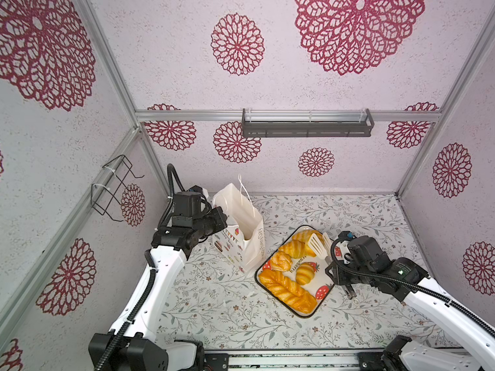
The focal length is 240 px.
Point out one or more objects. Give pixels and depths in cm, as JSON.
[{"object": "long braided fake bread", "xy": [289, 292], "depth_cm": 88.0}, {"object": "left round fake bun", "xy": [281, 261], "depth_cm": 95.1}]
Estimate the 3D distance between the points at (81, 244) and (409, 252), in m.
1.179
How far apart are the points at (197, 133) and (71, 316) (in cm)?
75.8
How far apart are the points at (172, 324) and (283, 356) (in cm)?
39.5
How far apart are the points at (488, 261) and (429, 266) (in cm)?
26.9
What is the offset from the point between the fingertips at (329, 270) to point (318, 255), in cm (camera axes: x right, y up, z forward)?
-3.0, 4.2, 2.1
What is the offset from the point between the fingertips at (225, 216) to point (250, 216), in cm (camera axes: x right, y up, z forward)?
6.9, 0.0, 10.9
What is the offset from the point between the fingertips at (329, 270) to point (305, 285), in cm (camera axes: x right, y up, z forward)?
-5.8, -9.2, 15.5
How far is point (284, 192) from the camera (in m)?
1.281
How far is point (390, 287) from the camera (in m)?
0.504
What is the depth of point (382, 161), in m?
1.147
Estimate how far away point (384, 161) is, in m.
1.147
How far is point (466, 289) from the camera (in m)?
0.866
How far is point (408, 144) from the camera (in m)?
1.079
